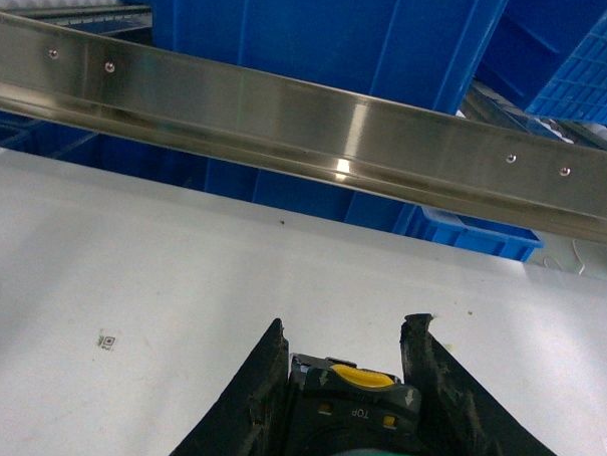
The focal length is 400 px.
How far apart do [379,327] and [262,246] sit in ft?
0.523

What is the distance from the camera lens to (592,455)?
352 mm

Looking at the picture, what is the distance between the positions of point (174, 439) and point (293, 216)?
290mm

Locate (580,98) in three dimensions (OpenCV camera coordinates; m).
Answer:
(0.418, -0.195, 0.607)

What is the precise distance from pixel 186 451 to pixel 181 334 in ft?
1.063

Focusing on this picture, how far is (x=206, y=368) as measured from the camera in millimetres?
343

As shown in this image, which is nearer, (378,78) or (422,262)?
(378,78)

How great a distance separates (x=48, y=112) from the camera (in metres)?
0.439

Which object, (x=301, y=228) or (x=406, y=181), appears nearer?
(x=406, y=181)

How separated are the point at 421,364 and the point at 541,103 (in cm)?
63.2

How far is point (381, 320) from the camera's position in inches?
16.43

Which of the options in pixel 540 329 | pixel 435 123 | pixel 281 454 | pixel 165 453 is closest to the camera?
pixel 281 454

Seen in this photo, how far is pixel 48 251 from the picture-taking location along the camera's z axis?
40.9cm

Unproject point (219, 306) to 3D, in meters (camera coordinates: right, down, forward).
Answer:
(-0.083, 0.077, 0.393)

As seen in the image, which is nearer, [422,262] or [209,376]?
[209,376]

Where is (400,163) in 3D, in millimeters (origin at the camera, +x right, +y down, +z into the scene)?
(101, -68, 421)

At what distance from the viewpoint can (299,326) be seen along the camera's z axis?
39.3 centimetres

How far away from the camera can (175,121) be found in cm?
42.5

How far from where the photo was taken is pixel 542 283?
513 mm

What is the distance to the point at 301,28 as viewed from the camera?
0.383 metres

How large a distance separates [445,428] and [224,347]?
31.4 cm

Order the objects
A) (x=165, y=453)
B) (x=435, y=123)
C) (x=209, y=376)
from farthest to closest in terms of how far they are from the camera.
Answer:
1. (x=435, y=123)
2. (x=209, y=376)
3. (x=165, y=453)

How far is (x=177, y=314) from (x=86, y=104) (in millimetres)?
244
